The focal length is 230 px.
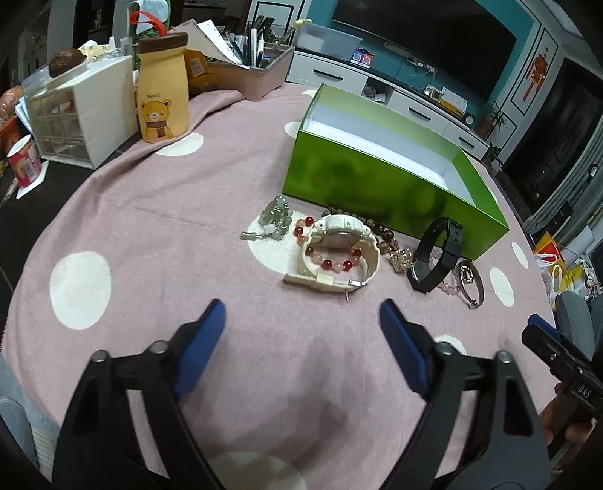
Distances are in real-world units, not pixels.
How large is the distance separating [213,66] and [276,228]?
12.68 inches

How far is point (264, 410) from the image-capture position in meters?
0.116

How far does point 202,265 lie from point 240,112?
0.275 m

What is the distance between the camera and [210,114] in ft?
0.987

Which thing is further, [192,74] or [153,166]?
[192,74]

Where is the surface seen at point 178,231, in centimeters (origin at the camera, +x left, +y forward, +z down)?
(10.3, 17.6, -0.6)

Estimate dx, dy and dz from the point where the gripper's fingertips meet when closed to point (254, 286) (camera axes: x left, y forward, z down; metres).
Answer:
(0.034, 0.037, 0.001)

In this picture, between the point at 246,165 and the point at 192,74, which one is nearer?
the point at 246,165

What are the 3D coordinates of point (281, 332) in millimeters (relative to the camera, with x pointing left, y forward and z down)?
(14, 152, 65)

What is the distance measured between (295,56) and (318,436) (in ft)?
6.412

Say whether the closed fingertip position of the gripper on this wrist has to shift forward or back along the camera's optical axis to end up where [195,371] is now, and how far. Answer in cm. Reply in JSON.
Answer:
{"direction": "back", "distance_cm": 5.9}

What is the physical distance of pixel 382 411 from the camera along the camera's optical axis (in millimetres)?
129

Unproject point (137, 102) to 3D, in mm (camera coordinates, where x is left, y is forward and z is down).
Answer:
(200, 193, -166)

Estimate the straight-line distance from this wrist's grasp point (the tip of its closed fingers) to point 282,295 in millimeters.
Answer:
42

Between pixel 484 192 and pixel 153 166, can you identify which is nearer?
pixel 153 166

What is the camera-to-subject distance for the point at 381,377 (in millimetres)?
146

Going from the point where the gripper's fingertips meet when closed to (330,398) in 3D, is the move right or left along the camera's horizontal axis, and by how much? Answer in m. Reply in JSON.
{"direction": "right", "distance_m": 0.020}

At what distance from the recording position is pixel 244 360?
0.437 feet

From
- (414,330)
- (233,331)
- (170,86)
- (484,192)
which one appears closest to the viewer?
(414,330)

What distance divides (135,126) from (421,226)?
393mm

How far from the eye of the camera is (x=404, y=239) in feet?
0.791

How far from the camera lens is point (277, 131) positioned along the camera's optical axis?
31.0 cm

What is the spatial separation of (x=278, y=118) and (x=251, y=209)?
0.211 meters

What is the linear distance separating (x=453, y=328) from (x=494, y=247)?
0.763ft

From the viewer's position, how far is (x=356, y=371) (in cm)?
14.6

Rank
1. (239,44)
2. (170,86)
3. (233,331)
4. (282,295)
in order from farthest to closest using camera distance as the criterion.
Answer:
1. (239,44)
2. (170,86)
3. (282,295)
4. (233,331)

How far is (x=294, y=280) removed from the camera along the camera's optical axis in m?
0.175
